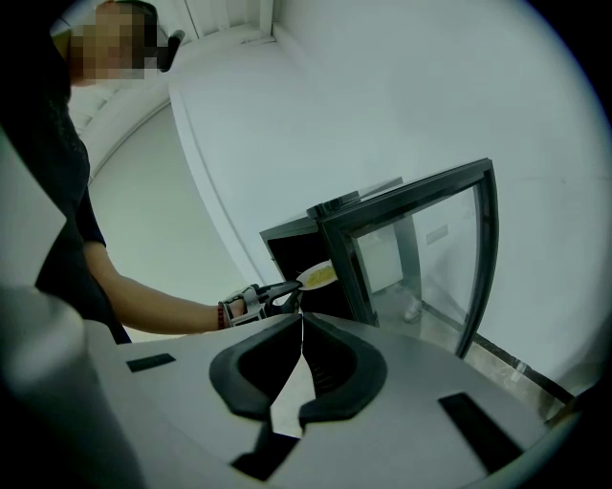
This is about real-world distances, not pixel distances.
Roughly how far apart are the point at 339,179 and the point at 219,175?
2.493 ft

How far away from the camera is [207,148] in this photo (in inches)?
28.83

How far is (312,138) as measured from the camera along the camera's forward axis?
2.612 ft

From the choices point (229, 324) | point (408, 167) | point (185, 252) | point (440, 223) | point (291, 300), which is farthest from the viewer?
point (185, 252)

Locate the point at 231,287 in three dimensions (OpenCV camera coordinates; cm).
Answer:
(-59.2, 36.0, 105.4)

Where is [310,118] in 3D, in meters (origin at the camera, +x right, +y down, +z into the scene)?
(0.027, -0.799, 0.769)

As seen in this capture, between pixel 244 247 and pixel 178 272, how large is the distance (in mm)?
711

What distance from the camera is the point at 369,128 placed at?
2.386 feet

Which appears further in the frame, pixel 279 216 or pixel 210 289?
pixel 210 289

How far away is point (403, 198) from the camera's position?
0.511 ft

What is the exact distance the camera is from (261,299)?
1.029ft

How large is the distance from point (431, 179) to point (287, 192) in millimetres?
783

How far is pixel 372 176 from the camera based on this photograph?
857 mm

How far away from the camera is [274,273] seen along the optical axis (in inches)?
36.64

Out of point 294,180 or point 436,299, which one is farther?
point 294,180

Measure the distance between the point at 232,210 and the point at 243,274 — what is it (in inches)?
16.54

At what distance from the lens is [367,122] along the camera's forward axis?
0.717 m
